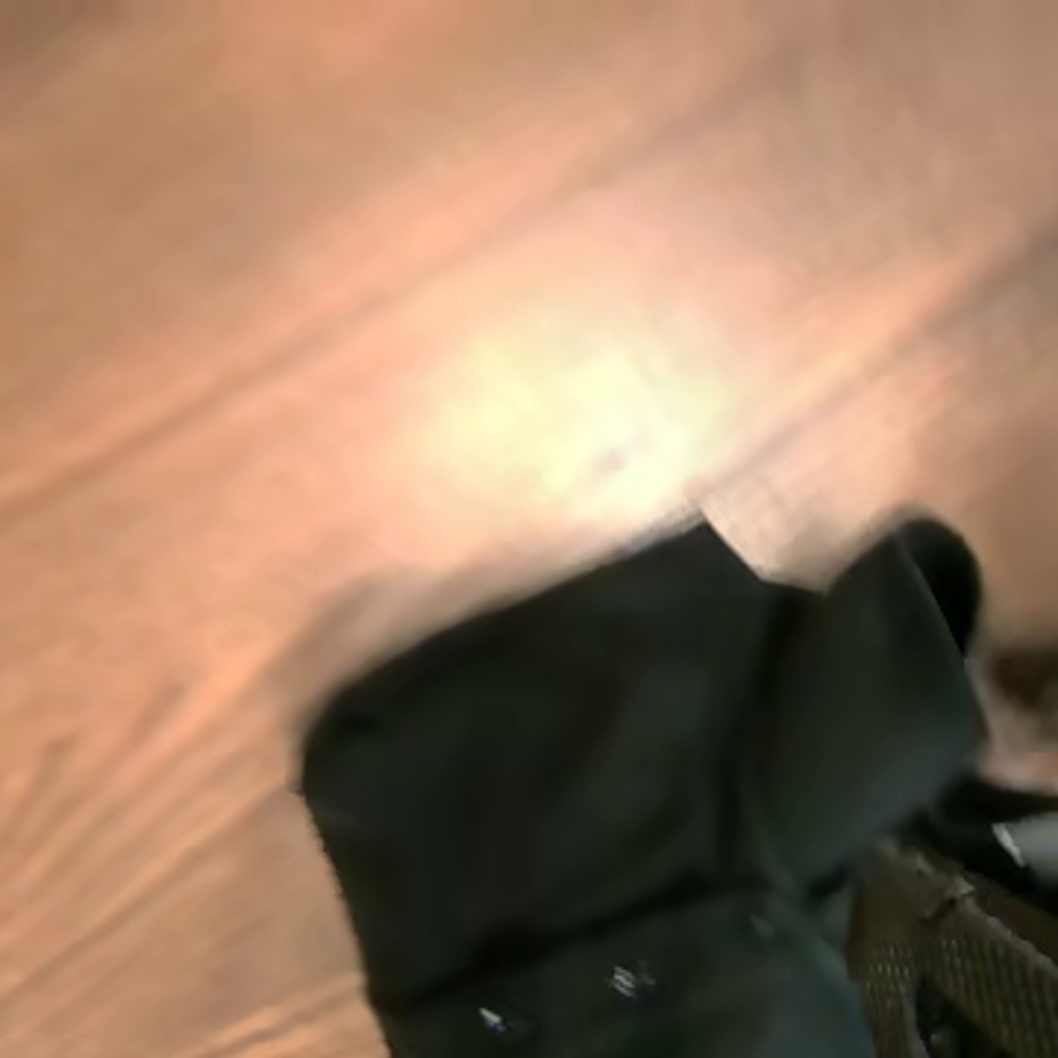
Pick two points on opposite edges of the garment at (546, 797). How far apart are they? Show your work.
Real span ≈ 19.4 cm
Opposite edges: (307, 804), (942, 787)
Apparent span = √((942 - 307)² + (804 - 787)²) = 635 px
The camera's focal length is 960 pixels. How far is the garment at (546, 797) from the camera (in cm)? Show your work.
Distance = focal length · real span / apparent span = 960 · 19.4 / 635 = 29.3 cm
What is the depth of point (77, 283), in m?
0.37
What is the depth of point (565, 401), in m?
0.33
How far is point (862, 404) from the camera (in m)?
0.32
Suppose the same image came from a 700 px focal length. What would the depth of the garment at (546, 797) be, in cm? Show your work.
Distance = focal length · real span / apparent span = 700 · 19.4 / 635 = 21.4 cm
